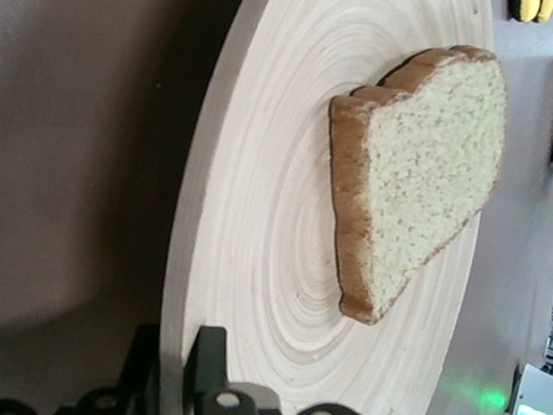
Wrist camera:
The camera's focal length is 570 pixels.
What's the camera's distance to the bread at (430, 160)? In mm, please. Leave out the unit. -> 294
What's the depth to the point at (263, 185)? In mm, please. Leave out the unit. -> 208
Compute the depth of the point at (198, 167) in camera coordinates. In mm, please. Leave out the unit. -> 136
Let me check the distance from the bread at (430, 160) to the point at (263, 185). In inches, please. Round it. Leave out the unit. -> 5
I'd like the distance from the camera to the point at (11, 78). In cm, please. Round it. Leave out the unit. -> 13
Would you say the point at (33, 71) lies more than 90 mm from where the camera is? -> Yep
